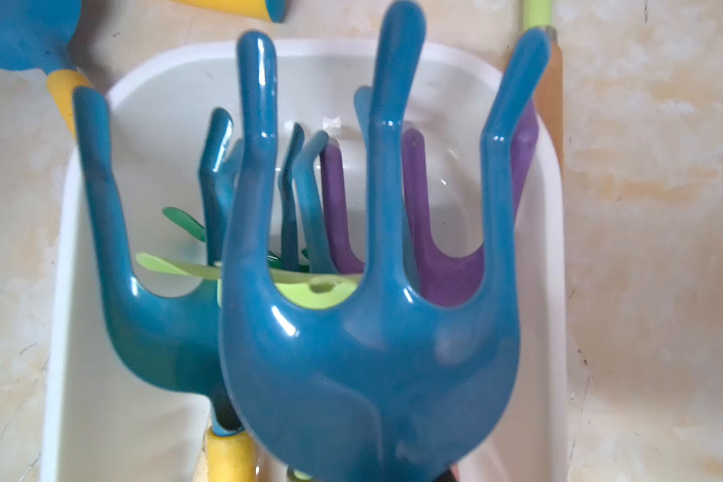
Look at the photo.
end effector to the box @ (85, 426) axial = 0.014m
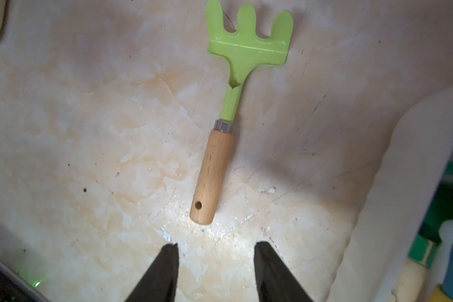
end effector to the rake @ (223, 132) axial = 0.091m
